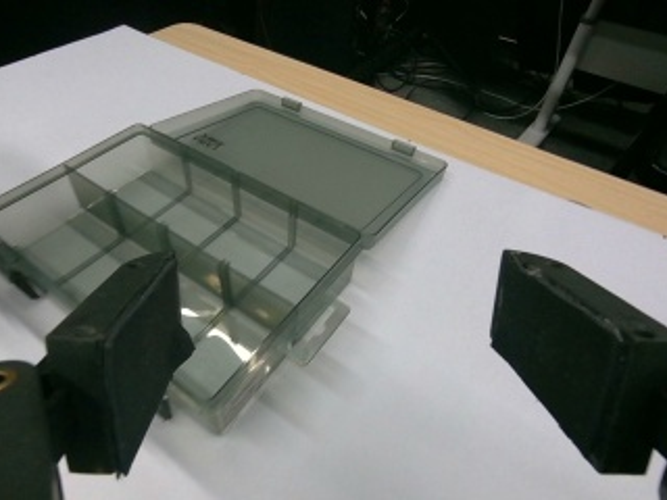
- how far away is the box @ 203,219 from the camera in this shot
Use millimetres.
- 318 mm
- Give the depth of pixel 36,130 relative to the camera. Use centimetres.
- 37.8 cm
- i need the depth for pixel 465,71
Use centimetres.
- 182.1 cm
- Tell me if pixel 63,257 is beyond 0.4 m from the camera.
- No
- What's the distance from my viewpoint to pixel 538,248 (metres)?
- 0.324 m
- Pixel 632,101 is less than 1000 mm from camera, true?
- No
